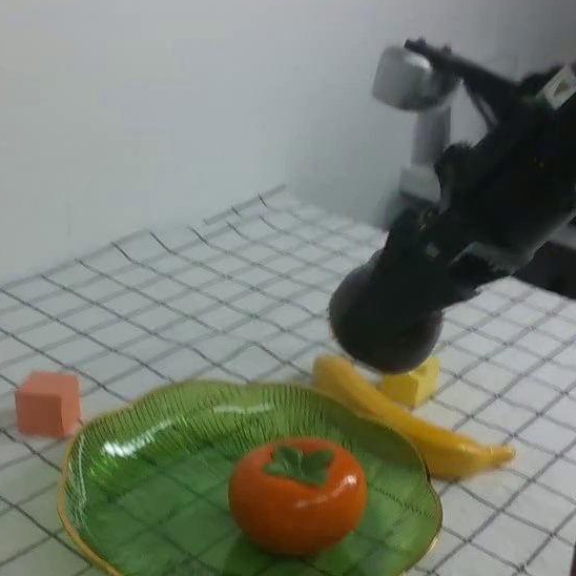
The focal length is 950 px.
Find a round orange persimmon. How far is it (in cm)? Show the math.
Position in the image: (297, 477)
Endpoints: (228, 496), (366, 496)
Size in the image = 366 - 228 = 138 px
Physical size ≈ 8.7 cm
Distance from the camera = focal length × physical size / size in the image = 950 × 8.7 / 138 = 59.9 cm
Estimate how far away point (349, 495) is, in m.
0.59
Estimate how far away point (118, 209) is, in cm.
106.5
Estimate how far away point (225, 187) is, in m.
1.20
